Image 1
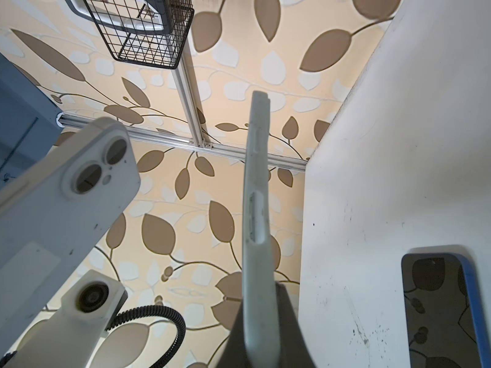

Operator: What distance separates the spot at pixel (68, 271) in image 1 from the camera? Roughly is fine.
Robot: 17 centimeters
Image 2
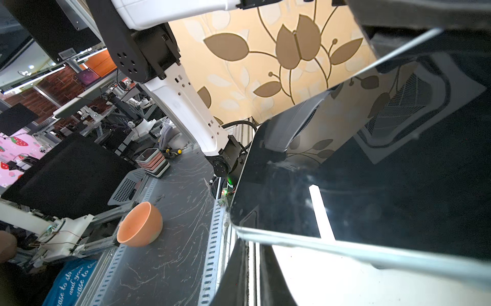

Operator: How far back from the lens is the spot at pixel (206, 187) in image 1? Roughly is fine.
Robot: 77 centimeters
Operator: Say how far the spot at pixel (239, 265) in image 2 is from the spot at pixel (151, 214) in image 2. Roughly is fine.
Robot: 54 centimeters
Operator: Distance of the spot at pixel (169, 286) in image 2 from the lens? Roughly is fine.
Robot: 41 centimeters
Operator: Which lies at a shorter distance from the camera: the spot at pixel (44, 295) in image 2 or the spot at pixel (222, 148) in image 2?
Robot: the spot at pixel (222, 148) in image 2
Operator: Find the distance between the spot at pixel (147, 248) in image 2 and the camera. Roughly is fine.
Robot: 53 centimeters
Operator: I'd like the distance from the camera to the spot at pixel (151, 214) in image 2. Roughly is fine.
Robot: 51 centimeters
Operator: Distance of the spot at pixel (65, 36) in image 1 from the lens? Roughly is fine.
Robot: 52 centimeters
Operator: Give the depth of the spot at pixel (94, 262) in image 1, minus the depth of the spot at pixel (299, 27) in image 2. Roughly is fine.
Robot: 13 centimeters
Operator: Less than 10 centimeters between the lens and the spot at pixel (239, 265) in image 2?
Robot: yes
